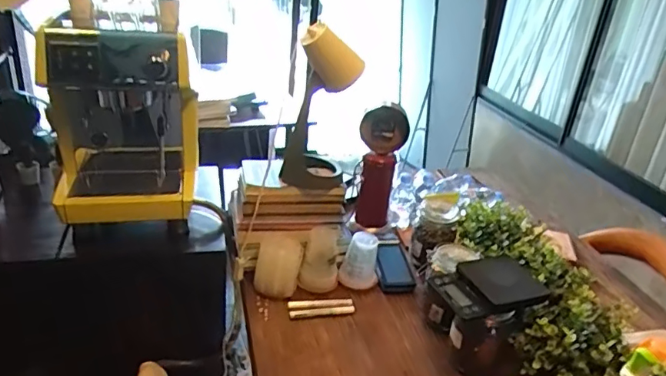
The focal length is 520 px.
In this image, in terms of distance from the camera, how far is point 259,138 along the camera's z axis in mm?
2653

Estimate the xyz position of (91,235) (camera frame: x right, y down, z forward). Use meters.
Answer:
(-0.560, 0.110, 1.200)

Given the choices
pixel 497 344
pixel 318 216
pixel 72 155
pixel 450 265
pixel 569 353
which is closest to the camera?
pixel 569 353

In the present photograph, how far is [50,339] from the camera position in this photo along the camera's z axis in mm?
1318

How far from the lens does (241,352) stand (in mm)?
2049

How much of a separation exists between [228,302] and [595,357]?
0.864 metres

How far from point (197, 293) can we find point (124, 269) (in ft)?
0.618

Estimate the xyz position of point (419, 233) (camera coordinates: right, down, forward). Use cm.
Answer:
(21.9, 11.4, 130.8)

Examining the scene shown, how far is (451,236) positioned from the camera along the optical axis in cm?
128.3

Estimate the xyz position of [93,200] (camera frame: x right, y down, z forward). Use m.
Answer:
(-0.542, 0.029, 1.168)

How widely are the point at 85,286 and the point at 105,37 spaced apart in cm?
59.6

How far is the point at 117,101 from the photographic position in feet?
3.704

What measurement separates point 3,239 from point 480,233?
118.5 cm

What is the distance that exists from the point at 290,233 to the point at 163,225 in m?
0.305

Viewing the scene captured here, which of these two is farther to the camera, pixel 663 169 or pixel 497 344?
pixel 663 169

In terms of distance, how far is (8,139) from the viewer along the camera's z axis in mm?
1711

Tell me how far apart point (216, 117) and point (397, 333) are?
1.381 metres

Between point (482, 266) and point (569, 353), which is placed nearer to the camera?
point (569, 353)

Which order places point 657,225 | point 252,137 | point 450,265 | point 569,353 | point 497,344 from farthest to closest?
point 252,137, point 657,225, point 450,265, point 497,344, point 569,353

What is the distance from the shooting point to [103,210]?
3.867ft

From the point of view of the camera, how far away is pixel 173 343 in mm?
1367

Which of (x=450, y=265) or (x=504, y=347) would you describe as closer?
(x=504, y=347)

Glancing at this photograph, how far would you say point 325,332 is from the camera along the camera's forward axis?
1.085m
